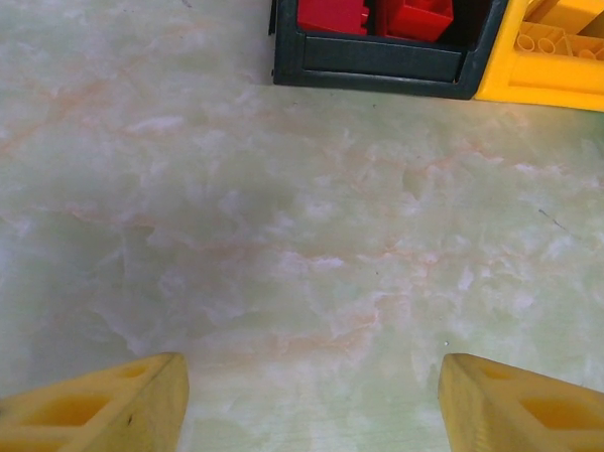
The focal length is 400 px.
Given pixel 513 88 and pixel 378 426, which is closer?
pixel 378 426

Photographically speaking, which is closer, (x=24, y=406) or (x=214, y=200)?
(x=24, y=406)

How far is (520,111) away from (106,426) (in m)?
0.302

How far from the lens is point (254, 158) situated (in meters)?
0.229

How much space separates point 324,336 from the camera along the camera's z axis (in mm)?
208

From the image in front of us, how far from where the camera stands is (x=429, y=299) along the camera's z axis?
8.79 inches

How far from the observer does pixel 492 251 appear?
0.783ft

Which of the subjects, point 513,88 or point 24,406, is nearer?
point 24,406

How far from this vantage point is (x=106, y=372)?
3.13 inches

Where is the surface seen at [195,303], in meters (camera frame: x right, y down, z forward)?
(-0.054, 0.039, 0.202)

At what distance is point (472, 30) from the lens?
0.217 m

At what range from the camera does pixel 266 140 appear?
23.3 centimetres

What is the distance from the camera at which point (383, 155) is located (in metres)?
0.244

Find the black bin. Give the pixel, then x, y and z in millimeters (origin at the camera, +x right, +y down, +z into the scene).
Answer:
[384,64], at (46, -89, 218)

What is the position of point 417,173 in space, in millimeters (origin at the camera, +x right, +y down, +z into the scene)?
(72, -33, 245)

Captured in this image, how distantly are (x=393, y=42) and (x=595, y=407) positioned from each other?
0.647ft

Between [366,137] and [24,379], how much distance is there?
0.218 m

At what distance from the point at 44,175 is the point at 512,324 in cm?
27.1
